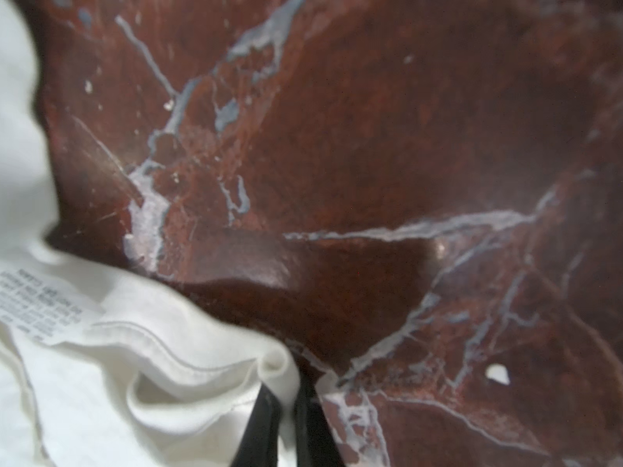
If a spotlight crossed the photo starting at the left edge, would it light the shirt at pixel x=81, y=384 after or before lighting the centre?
before
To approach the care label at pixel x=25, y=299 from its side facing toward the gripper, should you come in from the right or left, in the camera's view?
right
